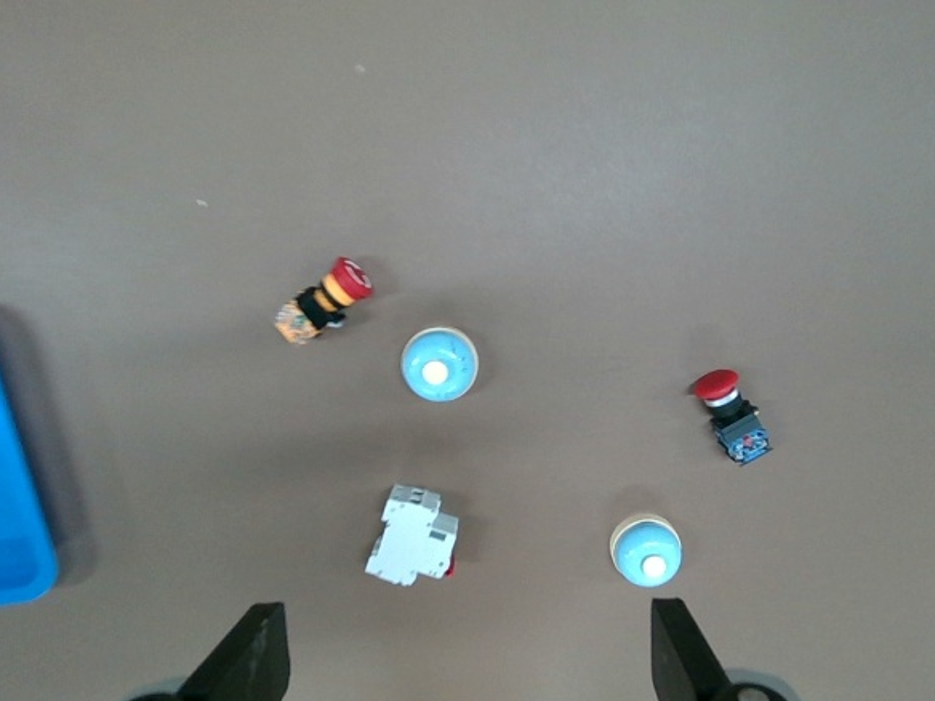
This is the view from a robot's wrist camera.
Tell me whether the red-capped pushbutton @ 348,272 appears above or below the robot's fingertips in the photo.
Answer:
above
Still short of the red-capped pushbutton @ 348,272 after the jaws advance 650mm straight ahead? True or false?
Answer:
false
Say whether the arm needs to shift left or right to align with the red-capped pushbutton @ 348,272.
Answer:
left
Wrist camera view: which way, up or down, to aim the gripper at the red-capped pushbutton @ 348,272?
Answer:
up
